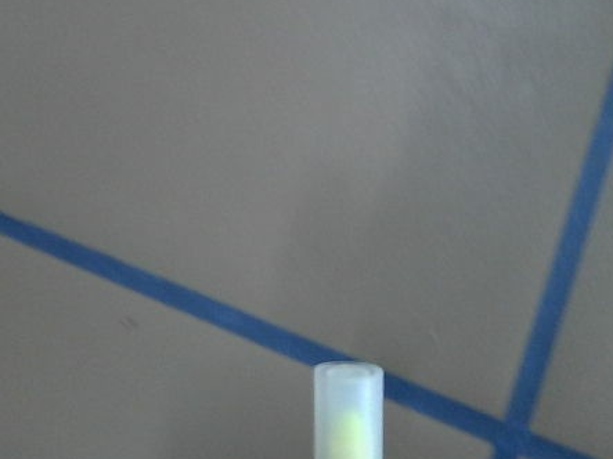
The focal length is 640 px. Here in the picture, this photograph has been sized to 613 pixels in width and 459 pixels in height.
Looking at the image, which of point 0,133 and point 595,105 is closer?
point 595,105

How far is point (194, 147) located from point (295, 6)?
80 millimetres

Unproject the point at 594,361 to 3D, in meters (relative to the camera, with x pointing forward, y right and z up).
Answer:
(0.258, 0.113, -0.052)

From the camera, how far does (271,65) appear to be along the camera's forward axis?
0.943ft

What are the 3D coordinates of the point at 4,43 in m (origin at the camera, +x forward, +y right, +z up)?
(0.301, -0.146, 0.090)

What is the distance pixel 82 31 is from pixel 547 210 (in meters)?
0.227

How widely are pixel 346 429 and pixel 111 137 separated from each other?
196 mm

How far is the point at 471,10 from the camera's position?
0.283m

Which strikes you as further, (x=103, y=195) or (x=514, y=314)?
(x=103, y=195)

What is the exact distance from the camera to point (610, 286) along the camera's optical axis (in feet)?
0.859

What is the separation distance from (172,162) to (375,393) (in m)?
0.170

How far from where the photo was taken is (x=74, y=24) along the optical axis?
0.299 meters

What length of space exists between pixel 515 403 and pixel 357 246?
0.087m

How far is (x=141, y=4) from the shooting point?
0.975 feet

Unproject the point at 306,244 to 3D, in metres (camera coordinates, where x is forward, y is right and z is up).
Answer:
(0.275, 0.000, -0.006)

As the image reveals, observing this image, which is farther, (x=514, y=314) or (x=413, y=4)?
(x=413, y=4)

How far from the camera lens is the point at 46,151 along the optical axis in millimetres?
291

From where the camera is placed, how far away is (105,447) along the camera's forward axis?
0.885 ft

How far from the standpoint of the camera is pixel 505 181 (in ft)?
0.890

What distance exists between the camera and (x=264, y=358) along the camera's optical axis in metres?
0.269

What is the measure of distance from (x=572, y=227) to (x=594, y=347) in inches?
1.90
